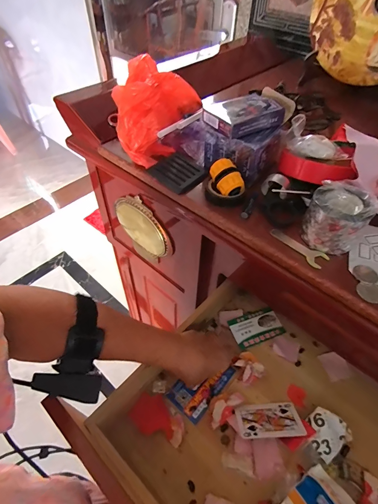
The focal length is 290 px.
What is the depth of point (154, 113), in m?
0.374
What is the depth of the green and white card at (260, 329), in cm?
50.2
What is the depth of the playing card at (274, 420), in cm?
39.8
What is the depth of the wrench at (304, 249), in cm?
32.3
